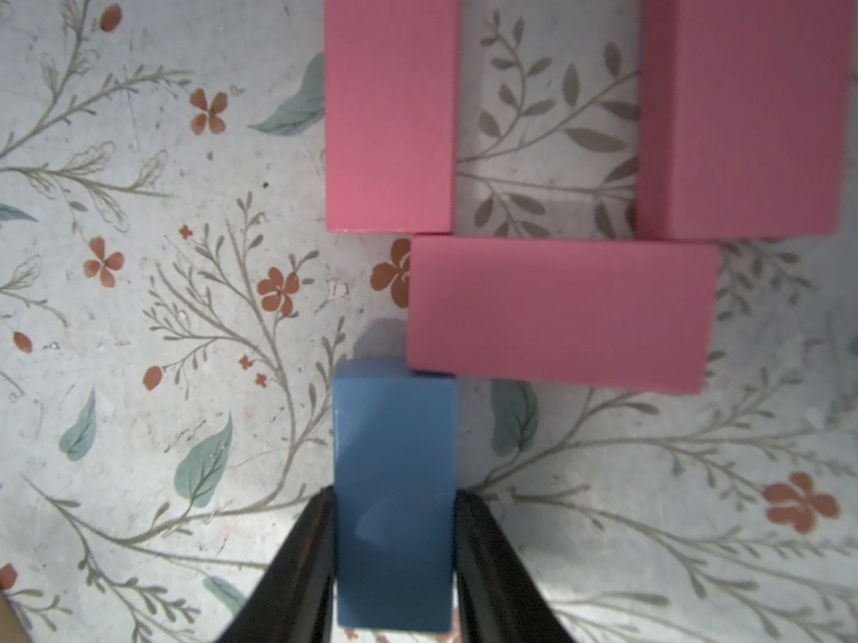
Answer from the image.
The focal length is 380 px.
Question: To help someone find the pink blocks near [561, 313], should I tell them to look right of the blue block near [396, 425] in the image?
Answer: yes

Question: Suppose the wrist-camera picture is spun 180 degrees. Of the blue block near [396, 425] or the pink blocks near [561, 313], which ends up closer to the image's bottom?
Answer: the pink blocks

Question: Which way would a fan aimed from the blue block near [396, 425] at the pink blocks near [561, 313] push the air, right or left as seen by the camera?
Answer: right

